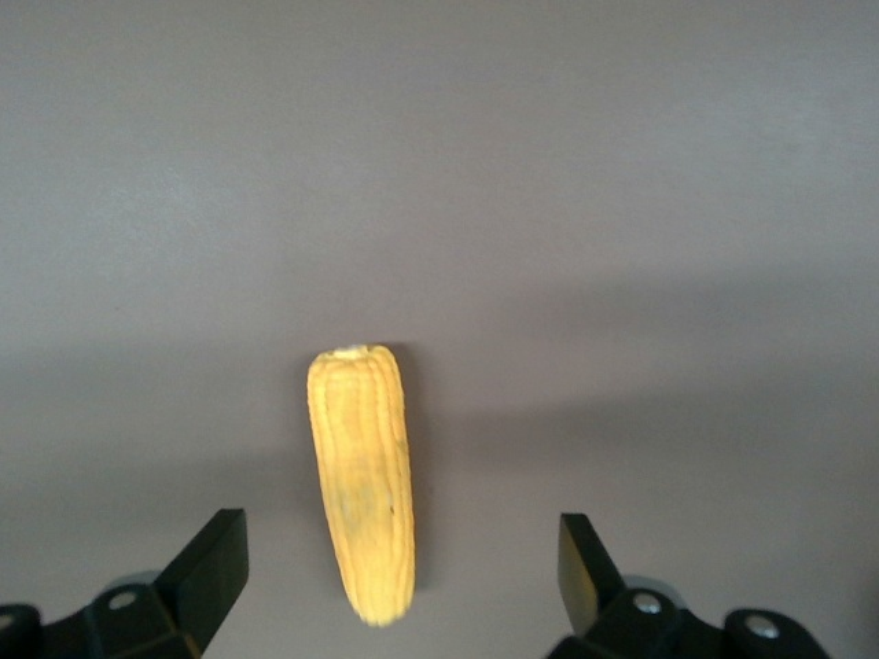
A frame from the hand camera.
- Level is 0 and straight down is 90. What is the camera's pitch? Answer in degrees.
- 80°
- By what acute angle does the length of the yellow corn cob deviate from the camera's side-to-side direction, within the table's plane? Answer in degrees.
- 85°
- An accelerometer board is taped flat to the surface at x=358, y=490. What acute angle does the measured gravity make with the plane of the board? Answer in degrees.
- 84°
